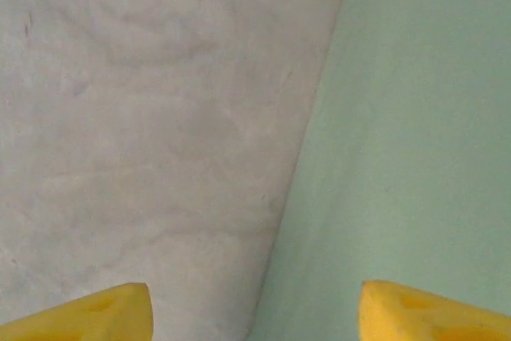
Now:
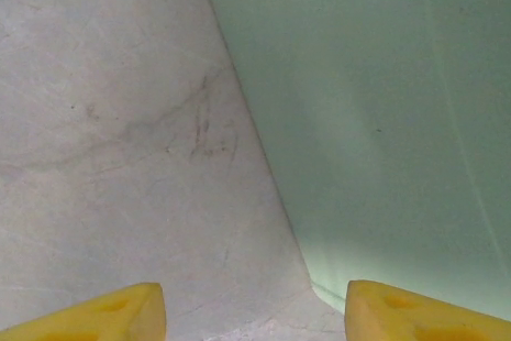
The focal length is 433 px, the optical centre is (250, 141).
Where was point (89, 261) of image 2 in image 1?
[237, 310]
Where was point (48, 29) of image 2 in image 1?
[265, 142]
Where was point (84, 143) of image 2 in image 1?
[261, 225]
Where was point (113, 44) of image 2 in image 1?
[300, 161]
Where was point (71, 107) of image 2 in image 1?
[262, 197]
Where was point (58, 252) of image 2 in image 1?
[221, 297]
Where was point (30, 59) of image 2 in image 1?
[248, 159]
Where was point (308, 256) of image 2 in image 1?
out of view
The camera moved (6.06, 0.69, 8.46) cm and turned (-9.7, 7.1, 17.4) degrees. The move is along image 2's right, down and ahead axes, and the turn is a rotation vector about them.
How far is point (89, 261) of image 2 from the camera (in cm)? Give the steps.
Match in image 1: (237, 310)
Lens distortion: small
Without the rotation = (237, 310) rotated by (9.7, -7.1, -17.4) degrees = (224, 236)
Parallax in x = 224 − 89 = 135 px
Pixels from centre = 224 − 250 = -26 px
Depth = (focal length × move right − pixels from centre × move ahead) ÷ parallax = (433 × 6.06 − (-26) × 8.46) ÷ 135 = (2623.98 − (-219.96)) ÷ 135 = 2843.94 ÷ 135 = 21.1 cm
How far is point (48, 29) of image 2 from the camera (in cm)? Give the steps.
Match in image 1: (265, 142)
Lens distortion: small
Without the rotation = (265, 142) rotated by (9.7, -7.1, -17.4) degrees = (200, 73)
Parallax in x = 200 − 48 = 152 px
Pixels from centre = 200 − 250 = -50 px
Depth = (focal length × move right − pixels from centre × move ahead) ÷ parallax = (433 × 6.06 − (-50) × 8.46) ÷ 152 = (2623.98 − (-423)) ÷ 152 = 3046.98 ÷ 152 = 20.0 cm
